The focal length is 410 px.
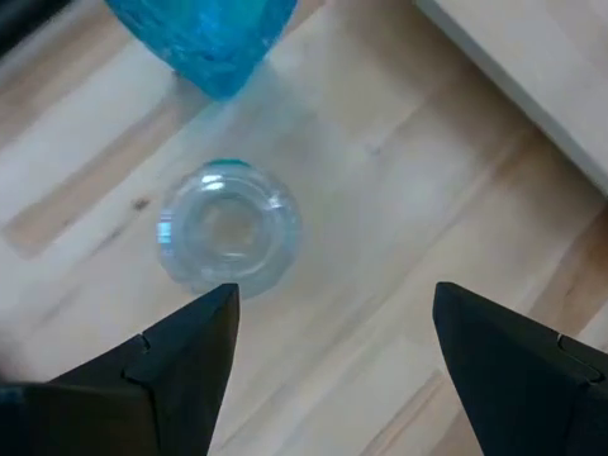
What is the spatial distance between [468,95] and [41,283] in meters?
0.283

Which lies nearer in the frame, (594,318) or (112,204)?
(112,204)

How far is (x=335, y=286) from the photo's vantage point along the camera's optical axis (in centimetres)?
24.8

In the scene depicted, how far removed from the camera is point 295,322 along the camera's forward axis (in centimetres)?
24.4

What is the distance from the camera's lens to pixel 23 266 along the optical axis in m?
0.227

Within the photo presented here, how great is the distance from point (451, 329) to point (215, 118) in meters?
0.195

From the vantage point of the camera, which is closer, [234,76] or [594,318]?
[234,76]

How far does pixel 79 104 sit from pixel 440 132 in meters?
0.219

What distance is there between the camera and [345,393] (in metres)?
0.245

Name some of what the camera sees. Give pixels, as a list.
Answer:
- clear vase (228, 228)

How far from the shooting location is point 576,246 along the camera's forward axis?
0.270 m

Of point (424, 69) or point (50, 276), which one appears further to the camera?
point (424, 69)

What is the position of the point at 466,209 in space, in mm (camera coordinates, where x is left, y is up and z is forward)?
(-104, 12, 262)

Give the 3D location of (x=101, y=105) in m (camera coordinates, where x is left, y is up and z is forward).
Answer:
(0.117, 0.071, 0.237)

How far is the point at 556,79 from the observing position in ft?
0.739

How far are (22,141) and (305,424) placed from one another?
23.1cm

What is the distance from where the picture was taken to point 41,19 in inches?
9.13

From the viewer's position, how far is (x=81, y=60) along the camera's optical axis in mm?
237
